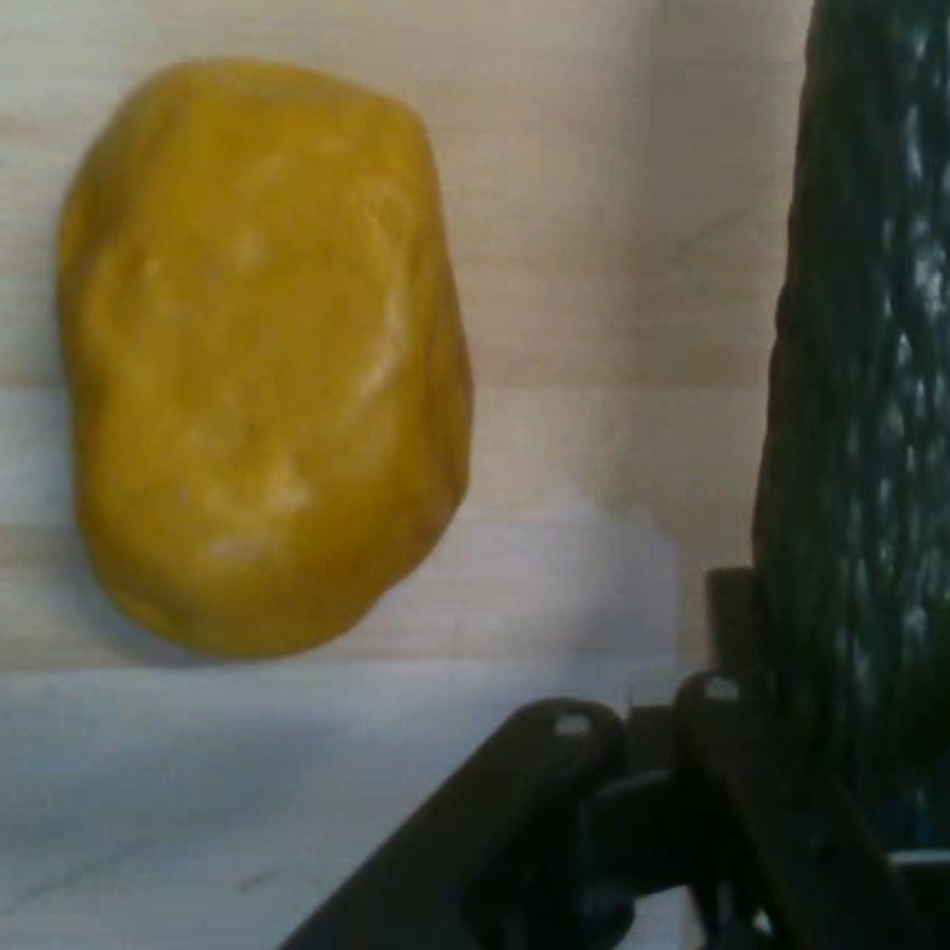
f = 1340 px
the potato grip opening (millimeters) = 58
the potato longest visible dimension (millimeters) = 89
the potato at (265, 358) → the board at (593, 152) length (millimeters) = 87
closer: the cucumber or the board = cucumber
